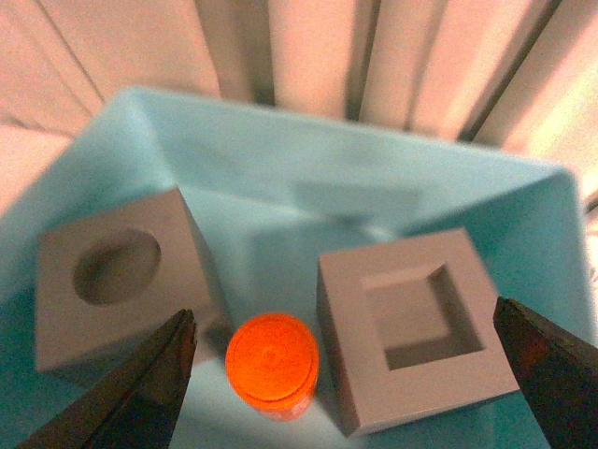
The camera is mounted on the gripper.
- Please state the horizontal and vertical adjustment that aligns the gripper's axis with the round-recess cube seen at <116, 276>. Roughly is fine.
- 117 millimetres to the left / 65 millimetres down
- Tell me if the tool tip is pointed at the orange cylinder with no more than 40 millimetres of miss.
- no
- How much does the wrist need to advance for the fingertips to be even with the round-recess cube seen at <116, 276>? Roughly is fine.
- 100 millimetres
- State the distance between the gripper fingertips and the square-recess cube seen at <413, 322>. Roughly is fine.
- 112 millimetres
